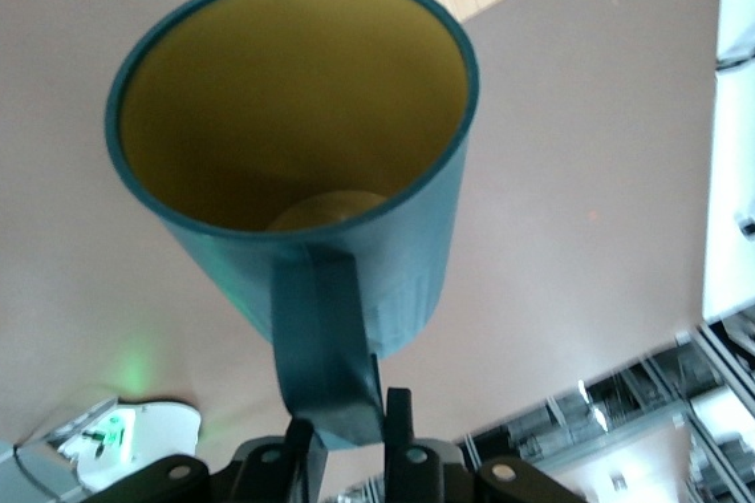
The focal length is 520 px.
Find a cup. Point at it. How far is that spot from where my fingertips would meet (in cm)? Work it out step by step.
Where the fingertips would meet: pixel (355, 436), depth ≈ 16.4 cm
Cup: pixel (304, 157), depth ≈ 17.2 cm
Ahead = object depth − fingertip depth = 17.2 − 16.4 = 0.8 cm
Right of the fingertips ≈ -1.7 cm
Down from the fingertips ≈ -9.0 cm
Straight-line distance = √(ahead² + right² + down²) = √(0.8² + (-1.7)² + (-9.0)²) = 9.2 cm
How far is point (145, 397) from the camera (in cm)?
83.0
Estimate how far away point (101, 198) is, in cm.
55.0
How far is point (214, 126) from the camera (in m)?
0.144
